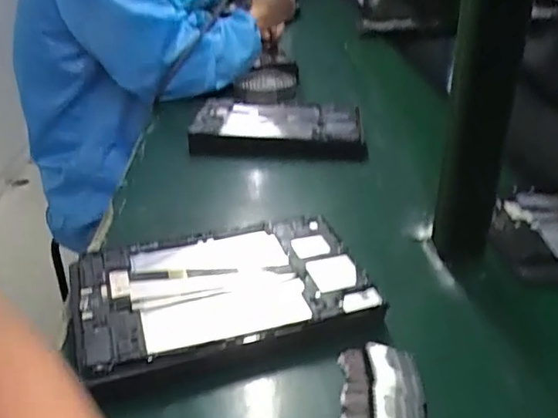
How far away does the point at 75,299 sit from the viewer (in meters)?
0.45

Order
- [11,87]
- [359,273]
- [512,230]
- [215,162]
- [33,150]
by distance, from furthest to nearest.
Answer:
[33,150] → [11,87] → [215,162] → [512,230] → [359,273]

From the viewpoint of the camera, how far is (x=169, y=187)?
780 mm

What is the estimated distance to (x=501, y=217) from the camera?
0.60 metres

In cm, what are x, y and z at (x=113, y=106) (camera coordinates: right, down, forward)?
(-28.9, -18.0, 94.9)

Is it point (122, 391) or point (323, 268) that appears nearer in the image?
point (122, 391)

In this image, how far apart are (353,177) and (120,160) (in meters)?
0.47

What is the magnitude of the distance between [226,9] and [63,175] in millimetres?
464

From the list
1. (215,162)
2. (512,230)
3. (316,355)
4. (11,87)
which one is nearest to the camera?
(316,355)

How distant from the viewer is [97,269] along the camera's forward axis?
1.576 feet

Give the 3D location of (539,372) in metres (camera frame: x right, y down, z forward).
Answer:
(0.259, 0.162, 0.539)

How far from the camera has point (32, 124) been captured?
102.2cm

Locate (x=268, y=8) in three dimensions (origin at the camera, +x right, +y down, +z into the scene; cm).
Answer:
(-2.1, -40.0, 107.8)

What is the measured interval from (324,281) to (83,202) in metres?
0.72

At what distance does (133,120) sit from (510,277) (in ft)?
2.26

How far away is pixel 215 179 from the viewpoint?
0.78 meters

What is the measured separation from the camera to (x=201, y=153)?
772 mm

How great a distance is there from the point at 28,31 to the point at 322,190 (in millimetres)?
554

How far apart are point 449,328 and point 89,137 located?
0.75 metres

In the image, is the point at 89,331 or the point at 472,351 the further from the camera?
the point at 472,351

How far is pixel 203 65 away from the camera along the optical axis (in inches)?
38.55

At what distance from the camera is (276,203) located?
77.9 cm
